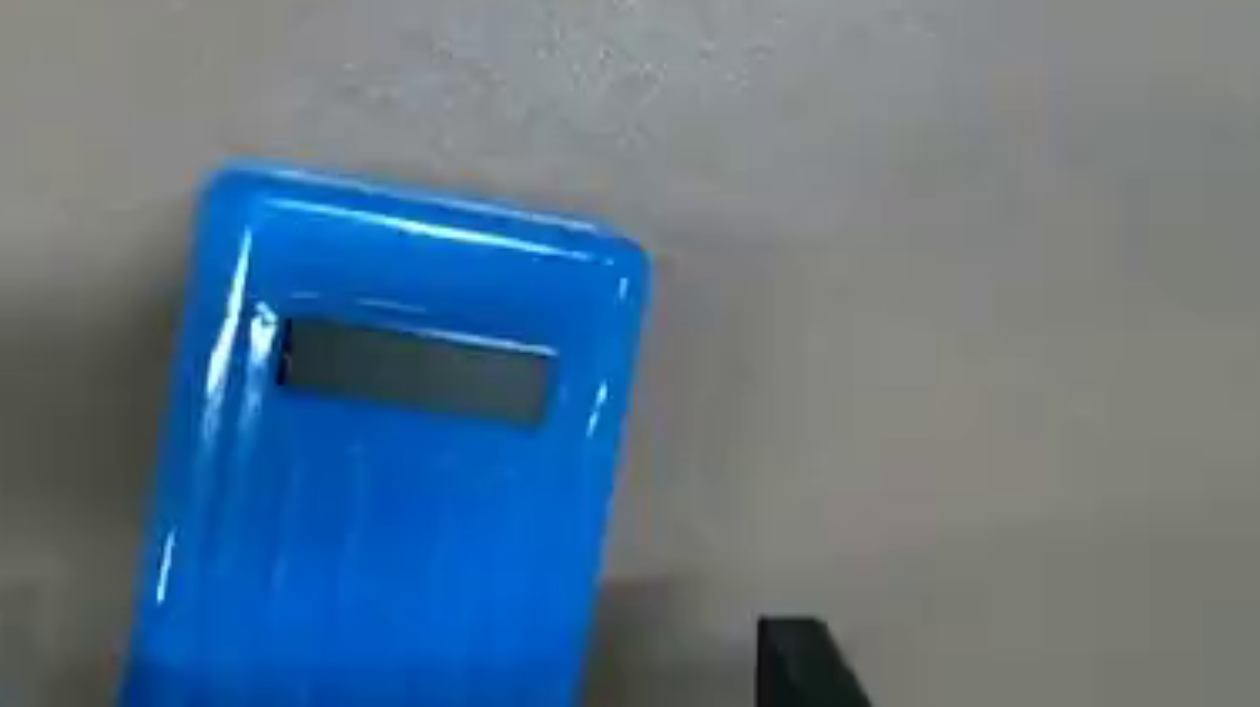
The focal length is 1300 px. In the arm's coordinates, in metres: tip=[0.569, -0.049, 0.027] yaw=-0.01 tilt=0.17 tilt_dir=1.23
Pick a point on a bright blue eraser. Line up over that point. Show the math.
Bright blue eraser: pixel (390, 541)
Going straight down, the gripper lands at: (385, 631)
Gap right in the picture ≈ 0.001 m
Gap up in the picture ≈ 0.015 m
Picture right, in the arm's axes = (cos(yaw), sin(yaw)) = (cos(-0.01), sin(-0.01)) = (1.000, -0.010)
Picture up, in the arm's axes = (-sin(yaw), cos(yaw)) = (0.010, 1.000)
Move = gap right × picture right + gap up × picture up = 0.001 × (1.000, -0.010) + 0.015 × (0.010, 1.000) = (0.001, 0.015) m
New position = tip + move = (0.569, -0.049) + (0.001, 0.015) = (0.570, -0.034) m
Length of the move = √(0.001² + 0.015²) = 0.015 m
Already lined up (within 0.02 m)? 0.015 < 0.02, so yes
